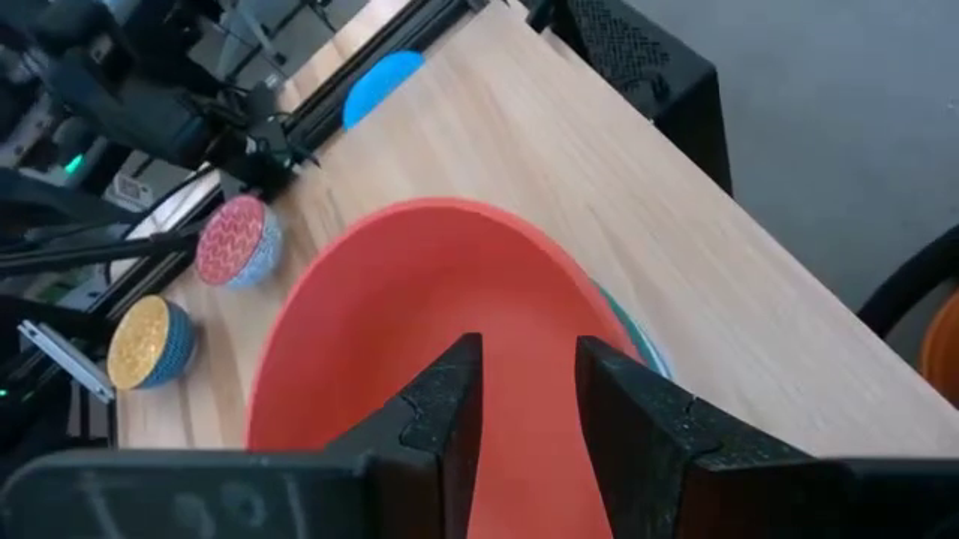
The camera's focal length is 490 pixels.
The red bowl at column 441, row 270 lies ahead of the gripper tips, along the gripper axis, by 8 cm.
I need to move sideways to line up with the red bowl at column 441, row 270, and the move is 3 cm left.
